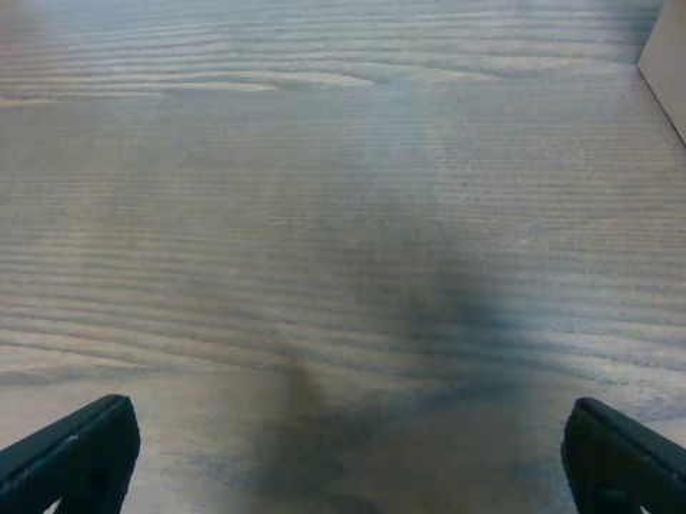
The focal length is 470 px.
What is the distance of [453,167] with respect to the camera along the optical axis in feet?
0.789

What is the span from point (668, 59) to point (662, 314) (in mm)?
138

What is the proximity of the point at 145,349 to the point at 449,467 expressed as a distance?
139 millimetres

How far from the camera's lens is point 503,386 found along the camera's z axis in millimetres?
181

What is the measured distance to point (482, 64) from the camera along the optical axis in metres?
0.279

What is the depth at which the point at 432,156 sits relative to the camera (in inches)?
9.70

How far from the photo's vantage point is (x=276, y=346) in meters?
0.202

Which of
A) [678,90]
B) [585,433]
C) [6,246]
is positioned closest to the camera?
[585,433]

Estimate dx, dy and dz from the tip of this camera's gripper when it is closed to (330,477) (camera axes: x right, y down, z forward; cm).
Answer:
(-0.5, 4.8, 7.7)

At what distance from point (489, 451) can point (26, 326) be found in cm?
21.8

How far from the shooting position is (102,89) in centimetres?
31.7

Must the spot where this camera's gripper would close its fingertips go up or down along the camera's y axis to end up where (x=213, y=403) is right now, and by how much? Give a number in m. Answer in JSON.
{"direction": "down", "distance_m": 0.027}

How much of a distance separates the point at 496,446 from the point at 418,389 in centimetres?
3.5

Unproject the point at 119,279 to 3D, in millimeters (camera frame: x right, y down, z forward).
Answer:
(-112, 11, 232)

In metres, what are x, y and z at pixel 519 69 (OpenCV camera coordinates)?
(0.105, -0.111, 0.273)

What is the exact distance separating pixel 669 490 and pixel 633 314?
5.67 inches

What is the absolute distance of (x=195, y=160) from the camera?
0.268m

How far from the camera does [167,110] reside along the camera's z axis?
296 millimetres

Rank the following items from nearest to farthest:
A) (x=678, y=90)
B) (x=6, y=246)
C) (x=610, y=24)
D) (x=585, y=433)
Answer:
1. (x=585, y=433)
2. (x=678, y=90)
3. (x=6, y=246)
4. (x=610, y=24)

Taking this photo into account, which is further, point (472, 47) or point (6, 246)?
point (472, 47)

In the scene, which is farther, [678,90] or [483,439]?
[678,90]

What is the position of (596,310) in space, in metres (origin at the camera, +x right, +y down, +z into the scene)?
(0.105, 0.022, 0.191)

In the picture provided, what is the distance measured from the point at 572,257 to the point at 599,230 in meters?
0.020

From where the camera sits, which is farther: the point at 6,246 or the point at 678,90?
the point at 6,246

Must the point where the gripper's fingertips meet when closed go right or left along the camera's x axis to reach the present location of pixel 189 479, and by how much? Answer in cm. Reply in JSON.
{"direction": "left", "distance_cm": 5.9}

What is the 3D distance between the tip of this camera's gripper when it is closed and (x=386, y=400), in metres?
0.093

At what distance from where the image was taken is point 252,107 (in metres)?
0.286
